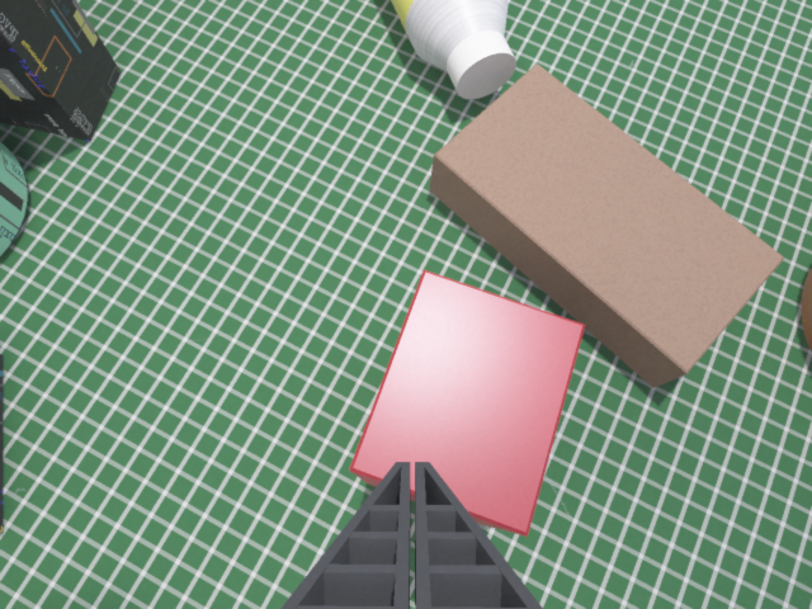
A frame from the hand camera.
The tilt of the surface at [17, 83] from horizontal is 90°.
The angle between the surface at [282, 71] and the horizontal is 0°.
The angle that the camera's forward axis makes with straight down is 18°.
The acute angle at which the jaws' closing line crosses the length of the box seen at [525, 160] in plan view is 44°.
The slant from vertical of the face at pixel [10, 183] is 0°.
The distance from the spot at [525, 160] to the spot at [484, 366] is 14 centimeters.
